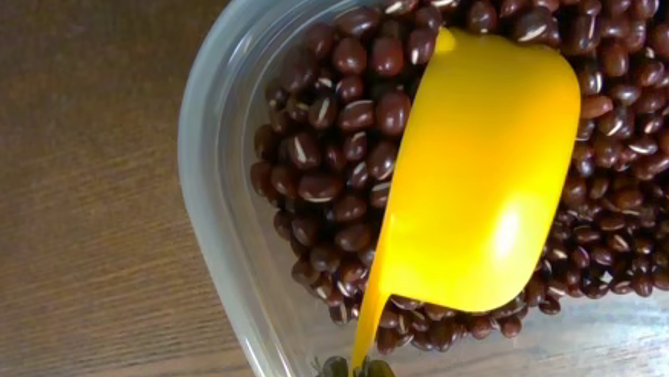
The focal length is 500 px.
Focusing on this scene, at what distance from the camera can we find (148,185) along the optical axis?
17.6cm

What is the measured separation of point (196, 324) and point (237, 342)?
0.02 m

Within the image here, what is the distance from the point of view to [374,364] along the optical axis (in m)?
0.09

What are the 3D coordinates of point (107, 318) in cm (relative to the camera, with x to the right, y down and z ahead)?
(-8.7, 5.0, 19.3)

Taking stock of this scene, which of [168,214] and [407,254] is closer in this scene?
[407,254]

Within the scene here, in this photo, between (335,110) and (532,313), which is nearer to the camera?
(335,110)

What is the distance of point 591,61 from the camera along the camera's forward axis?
0.11 m

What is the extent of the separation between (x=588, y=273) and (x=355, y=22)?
94 mm

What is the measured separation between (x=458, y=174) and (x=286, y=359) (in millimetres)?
115

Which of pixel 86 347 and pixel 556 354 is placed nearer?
pixel 556 354

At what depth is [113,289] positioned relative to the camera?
0.621ft

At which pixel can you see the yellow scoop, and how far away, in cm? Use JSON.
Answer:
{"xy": [481, 179], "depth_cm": 9.8}

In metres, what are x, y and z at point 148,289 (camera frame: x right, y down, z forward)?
(-0.069, 0.038, 0.187)

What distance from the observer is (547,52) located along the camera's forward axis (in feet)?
0.36

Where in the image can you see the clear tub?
(216, 157)

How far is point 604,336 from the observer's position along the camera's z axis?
164mm

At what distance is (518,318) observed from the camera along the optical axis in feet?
0.47

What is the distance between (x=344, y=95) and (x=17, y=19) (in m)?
0.12

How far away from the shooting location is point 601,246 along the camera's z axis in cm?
13.4
